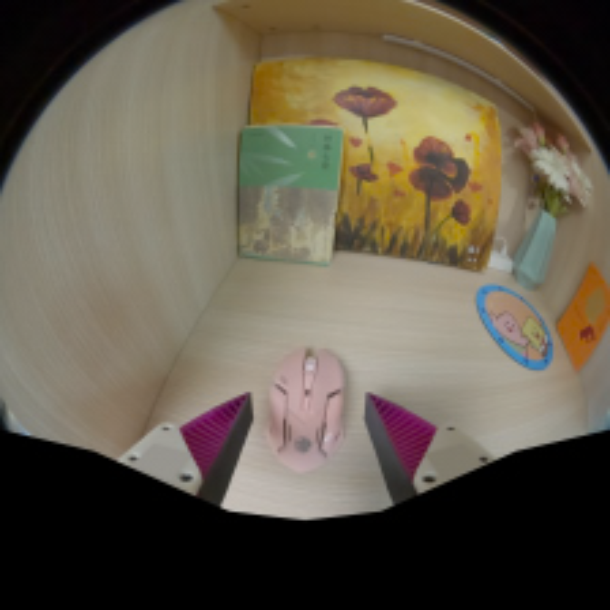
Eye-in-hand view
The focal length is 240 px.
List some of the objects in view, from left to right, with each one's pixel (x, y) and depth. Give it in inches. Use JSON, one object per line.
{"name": "white plastic object", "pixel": [162, 453], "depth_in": 2.8}
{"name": "green book", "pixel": [290, 175], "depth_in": 13.3}
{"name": "pink computer mouse", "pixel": [306, 393], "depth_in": 7.4}
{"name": "white plastic object", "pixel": [450, 453], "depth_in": 2.8}
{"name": "white plastic object", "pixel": [499, 260], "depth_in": 16.3}

